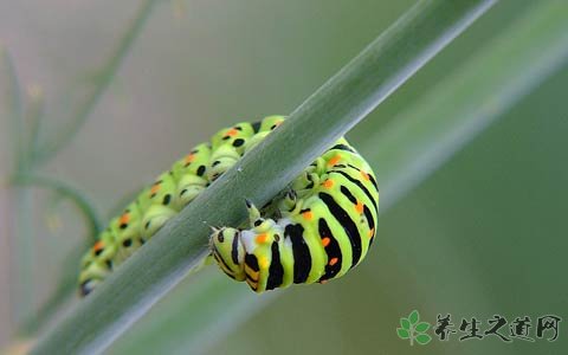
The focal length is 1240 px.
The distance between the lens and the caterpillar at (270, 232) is 11.3 cm.
